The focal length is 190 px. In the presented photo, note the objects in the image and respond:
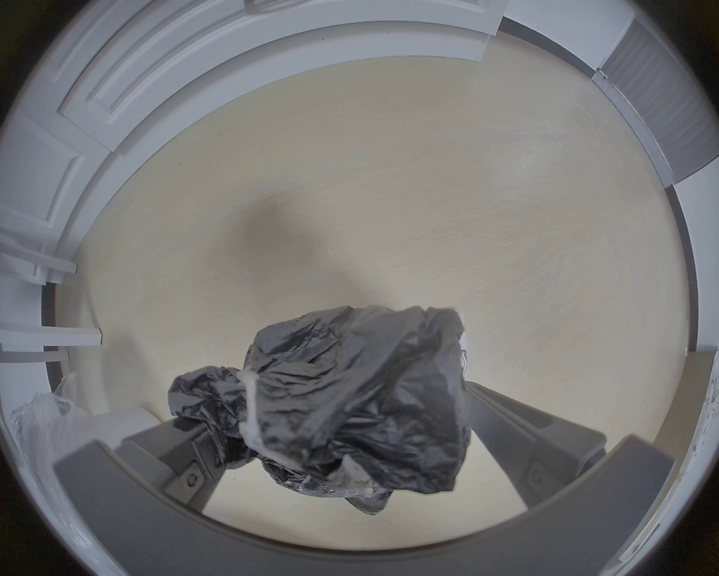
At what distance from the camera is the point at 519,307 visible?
0.173 m

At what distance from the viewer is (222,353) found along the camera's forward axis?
18.0 cm

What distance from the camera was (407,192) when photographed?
0.633 feet

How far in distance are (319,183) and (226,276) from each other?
147 millimetres

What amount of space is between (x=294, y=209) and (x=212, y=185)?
5.54 inches

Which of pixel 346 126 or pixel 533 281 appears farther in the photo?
pixel 346 126

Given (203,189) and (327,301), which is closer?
(327,301)

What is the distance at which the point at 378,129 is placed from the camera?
20.5cm

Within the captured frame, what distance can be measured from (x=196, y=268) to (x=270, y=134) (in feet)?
0.673

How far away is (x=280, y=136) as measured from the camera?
210mm

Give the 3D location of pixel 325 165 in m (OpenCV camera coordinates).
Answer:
(-0.039, -0.143, 0.202)

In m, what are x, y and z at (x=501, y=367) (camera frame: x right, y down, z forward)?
(0.148, 0.083, 0.167)

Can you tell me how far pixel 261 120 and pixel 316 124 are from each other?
0.311ft

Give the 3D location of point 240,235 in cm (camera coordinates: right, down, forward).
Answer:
(-13.4, -6.0, 19.6)

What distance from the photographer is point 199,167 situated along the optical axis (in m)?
0.213

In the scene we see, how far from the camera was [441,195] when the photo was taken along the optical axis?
0.627 feet

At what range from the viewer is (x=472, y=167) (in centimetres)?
19.4

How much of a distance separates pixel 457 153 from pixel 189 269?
36.5cm

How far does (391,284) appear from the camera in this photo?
0.183 metres

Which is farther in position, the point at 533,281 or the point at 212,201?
the point at 212,201

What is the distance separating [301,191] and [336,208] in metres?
0.047
